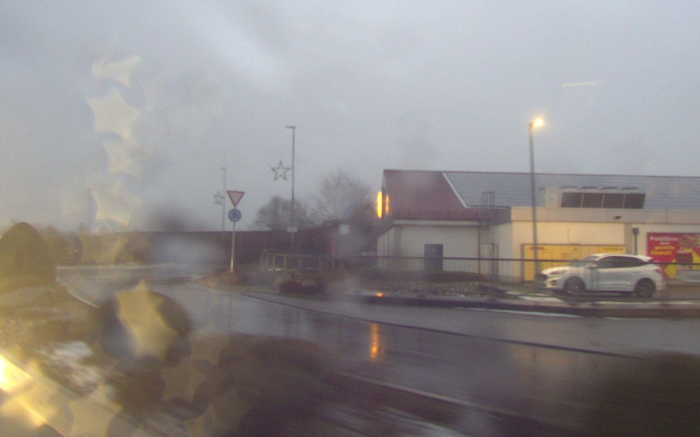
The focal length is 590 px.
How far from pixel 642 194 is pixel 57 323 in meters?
30.9

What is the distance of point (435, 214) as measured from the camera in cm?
3702

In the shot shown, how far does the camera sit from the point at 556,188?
106 feet

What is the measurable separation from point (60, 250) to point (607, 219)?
1188 inches

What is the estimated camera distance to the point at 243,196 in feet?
87.5

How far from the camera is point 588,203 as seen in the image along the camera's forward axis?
32295 millimetres

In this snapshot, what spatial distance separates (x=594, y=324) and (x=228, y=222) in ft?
58.5

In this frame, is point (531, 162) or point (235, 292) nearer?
point (235, 292)

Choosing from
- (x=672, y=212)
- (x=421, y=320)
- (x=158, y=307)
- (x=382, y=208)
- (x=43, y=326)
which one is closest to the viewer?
(x=158, y=307)

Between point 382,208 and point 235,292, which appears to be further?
point 382,208

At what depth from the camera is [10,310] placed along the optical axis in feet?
33.9

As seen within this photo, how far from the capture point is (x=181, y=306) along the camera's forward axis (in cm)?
699

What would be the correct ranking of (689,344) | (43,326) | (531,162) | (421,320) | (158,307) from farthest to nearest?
(531,162), (689,344), (421,320), (43,326), (158,307)

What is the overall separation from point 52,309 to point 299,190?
2437 cm

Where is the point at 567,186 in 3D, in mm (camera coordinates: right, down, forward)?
(12300, -1748, 32439)

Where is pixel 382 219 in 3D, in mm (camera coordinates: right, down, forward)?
(2767, 50, 47775)

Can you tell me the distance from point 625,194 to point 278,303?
23.8 m

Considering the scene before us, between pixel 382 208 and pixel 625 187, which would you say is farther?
pixel 382 208

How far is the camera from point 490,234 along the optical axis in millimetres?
36221

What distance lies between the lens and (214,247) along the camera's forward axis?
54.7m

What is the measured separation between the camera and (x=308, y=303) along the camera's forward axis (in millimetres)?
15781

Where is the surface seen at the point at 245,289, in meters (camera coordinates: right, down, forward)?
(-3.68, 2.44, 21.04)

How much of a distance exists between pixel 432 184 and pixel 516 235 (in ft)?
50.5
